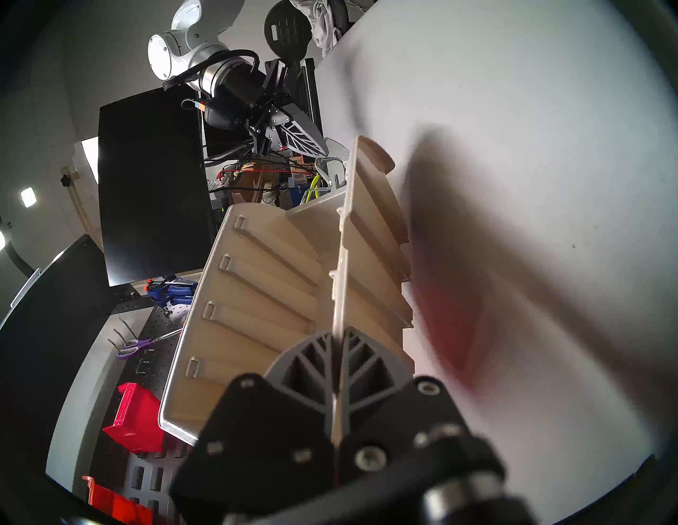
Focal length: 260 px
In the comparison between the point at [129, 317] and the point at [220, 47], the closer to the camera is the point at [220, 47].
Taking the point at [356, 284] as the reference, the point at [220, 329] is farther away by 2in.
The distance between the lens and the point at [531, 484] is 5in.
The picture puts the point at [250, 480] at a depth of 2in.
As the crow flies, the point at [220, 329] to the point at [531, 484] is 10in.
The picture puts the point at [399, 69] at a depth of 8in.
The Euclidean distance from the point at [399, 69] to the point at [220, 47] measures 12in.
